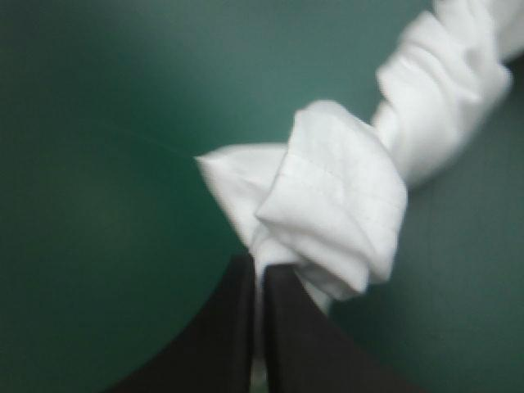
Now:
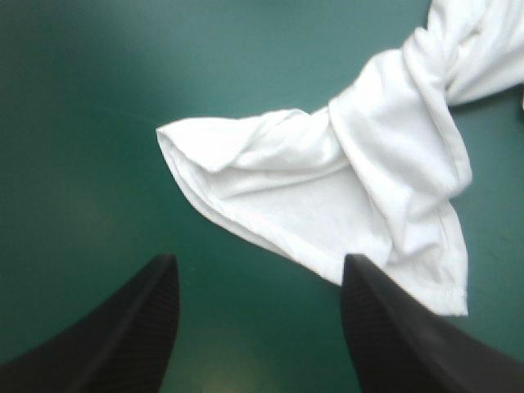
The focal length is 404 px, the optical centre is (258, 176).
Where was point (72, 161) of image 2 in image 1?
[74, 189]
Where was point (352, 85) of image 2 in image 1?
[376, 115]
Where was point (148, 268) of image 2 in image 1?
on the gripper
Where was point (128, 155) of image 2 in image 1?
[132, 185]
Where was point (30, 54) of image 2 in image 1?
[31, 72]
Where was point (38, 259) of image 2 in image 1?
[38, 295]
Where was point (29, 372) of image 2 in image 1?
on the gripper
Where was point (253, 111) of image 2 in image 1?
[267, 140]
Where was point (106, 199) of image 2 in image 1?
[109, 231]
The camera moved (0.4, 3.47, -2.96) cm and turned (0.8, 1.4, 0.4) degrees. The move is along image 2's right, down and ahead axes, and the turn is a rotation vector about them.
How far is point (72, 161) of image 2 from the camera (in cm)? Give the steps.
Same point in image 1: (74, 189)
Lens distortion: small
Corrected for the turn = (74, 189) rotated by (-0.8, -1.4, -0.4) degrees = (62, 196)
Disparity in y = 196 - 161 = 35 px
Pixels from centre = 196 - 176 = 20 px
Depth = (focal length * move down - pixels from centre * move ahead) / disparity = (404 * 3.47 - 20 * (-2.96)) / 35 = (1401.88 - (-59.2)) / 35 = 1461.08 / 35 = 41.7 cm
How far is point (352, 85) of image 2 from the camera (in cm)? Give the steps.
Same point in image 1: (376, 115)
Lens distortion: small
Corrected for the turn = (376, 115) rotated by (-0.8, -1.4, -0.4) degrees = (365, 120)
Disparity in y = 120 - 85 = 35 px
Pixels from centre = 120 - 176 = -56 px
Depth = (focal length * move down - pixels from centre * move ahead) / disparity = (404 * 3.47 - (-56) * (-2.96)) / 35 = (1401.88 - 165.76) / 35 = 1236.12 / 35 = 35.3 cm
